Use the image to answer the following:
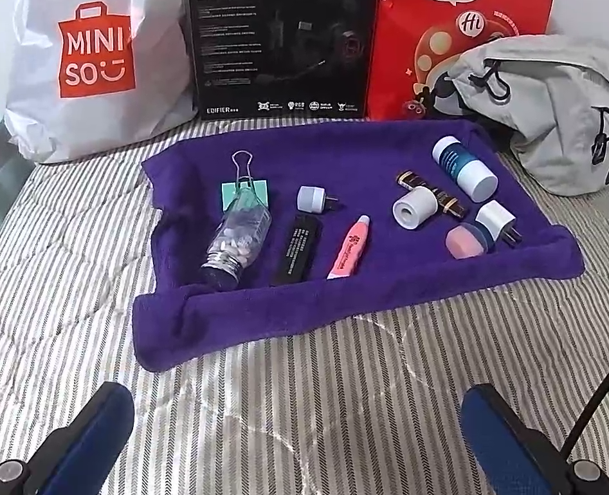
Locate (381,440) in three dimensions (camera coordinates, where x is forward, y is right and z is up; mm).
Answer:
(223, 49, -120)

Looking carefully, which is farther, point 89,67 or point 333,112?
point 333,112

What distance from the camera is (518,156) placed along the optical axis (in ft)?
1.408

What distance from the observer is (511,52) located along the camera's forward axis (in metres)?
0.336

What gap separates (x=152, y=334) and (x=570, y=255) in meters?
0.353

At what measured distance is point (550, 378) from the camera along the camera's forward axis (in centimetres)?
24.9

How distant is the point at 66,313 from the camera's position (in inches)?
11.06

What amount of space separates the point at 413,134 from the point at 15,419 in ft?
1.542

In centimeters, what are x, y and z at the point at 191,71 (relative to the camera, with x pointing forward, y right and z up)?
(43.3, -13.5, 21.5)

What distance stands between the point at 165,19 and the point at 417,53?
281 mm

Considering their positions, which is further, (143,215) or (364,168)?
(364,168)

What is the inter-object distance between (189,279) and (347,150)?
23.2cm

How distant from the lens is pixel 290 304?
25.9cm

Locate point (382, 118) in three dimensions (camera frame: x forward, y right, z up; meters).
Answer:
(0.476, 0.098, 0.165)

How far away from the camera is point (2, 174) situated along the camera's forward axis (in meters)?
0.416

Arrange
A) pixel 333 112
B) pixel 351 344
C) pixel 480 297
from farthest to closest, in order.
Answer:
pixel 333 112 > pixel 480 297 > pixel 351 344

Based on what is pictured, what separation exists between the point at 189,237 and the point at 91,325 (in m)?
0.107

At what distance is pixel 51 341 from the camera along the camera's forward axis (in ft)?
0.859

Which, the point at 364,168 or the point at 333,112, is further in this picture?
the point at 333,112

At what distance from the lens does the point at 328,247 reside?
1.075 ft

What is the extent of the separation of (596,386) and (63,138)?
1.930 ft

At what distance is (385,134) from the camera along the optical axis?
0.417 metres

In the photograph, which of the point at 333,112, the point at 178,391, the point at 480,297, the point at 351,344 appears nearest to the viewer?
the point at 178,391
